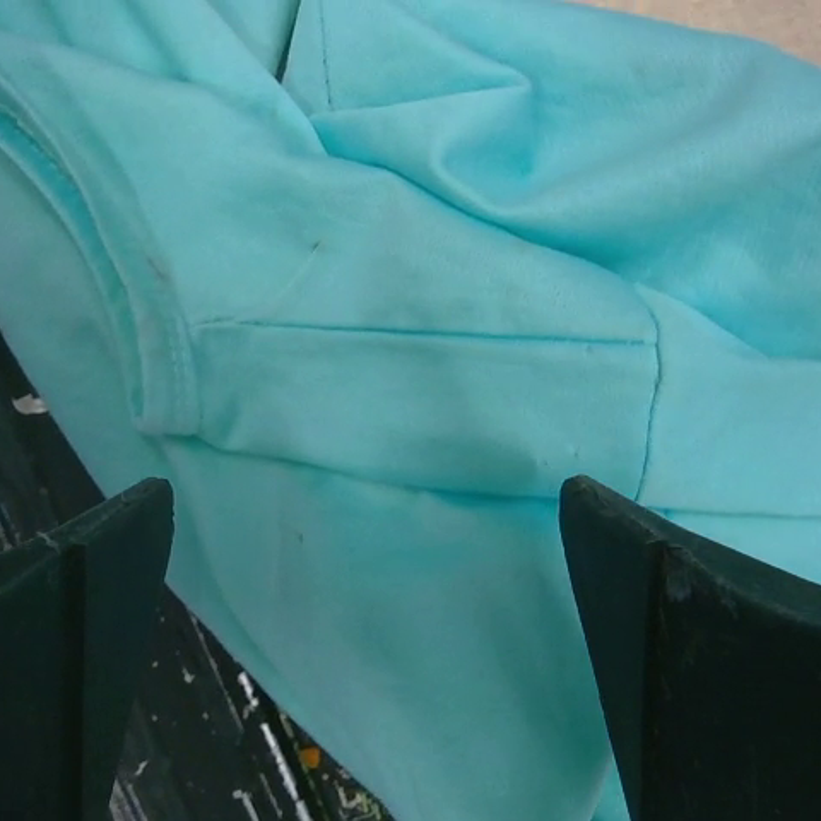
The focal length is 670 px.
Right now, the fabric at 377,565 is 1.5 inches from the gripper tips.
